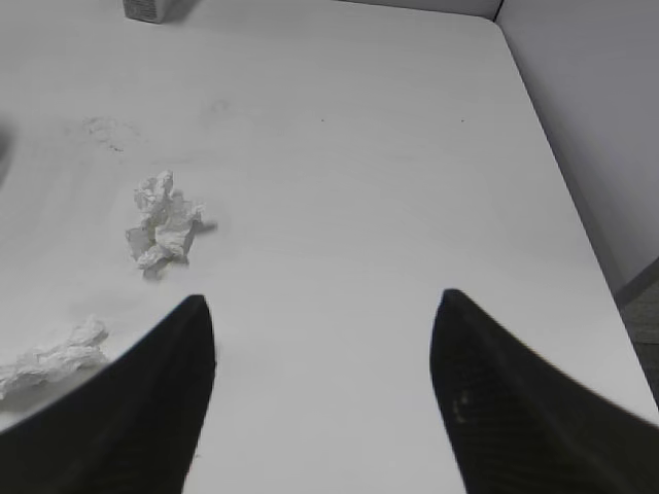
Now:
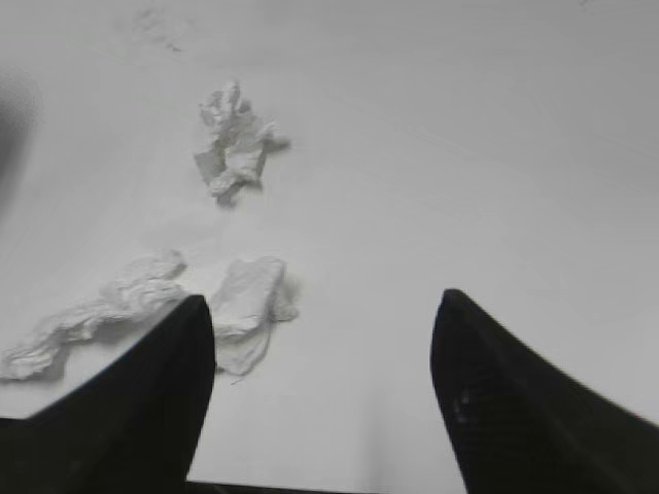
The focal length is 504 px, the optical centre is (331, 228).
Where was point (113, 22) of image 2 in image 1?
[61, 126]
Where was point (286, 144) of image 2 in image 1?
[213, 226]
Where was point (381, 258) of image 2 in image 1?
[297, 323]
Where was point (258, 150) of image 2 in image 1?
[187, 230]
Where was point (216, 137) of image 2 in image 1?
[148, 215]
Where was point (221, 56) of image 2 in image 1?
[158, 155]
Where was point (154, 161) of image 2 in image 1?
[87, 240]
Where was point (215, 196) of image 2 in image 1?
[143, 268]
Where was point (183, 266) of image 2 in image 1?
[105, 333]
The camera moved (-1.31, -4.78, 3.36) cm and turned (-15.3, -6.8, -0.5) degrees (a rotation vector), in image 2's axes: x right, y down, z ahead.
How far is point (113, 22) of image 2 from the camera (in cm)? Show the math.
Match in image 1: (61, 126)
Lens distortion: small
With the camera's turn undone = (61, 126) rotated by (15.3, 6.8, 0.5) degrees = (114, -18)
Parallax in y = -18 - 22 = -40 px
Pixels from centre = -18 - 228 = -246 px
Depth = (focal length × move down - pixels from centre × move ahead) / parallax = (504 × (-4.78) - (-246) × 3.36) / (-40) = (-2409.12 - (-826.56)) / (-40) = -1582.56 / (-40) = 39.6 cm
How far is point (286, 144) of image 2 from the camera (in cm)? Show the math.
Match in image 1: (213, 226)
Lens distortion: small
With the camera's turn undone = (213, 226) rotated by (15.3, 6.8, 0.5) degrees = (272, 89)
Parallax in y = 89 - 144 = -55 px
Pixels from centre = 89 - 228 = -139 px
Depth = (focal length × move down - pixels from centre × move ahead) / parallax = (504 × (-4.78) - (-139) × 3.36) / (-55) = (-2409.12 - (-467.04)) / (-55) = -1942.08 / (-55) = 35.3 cm
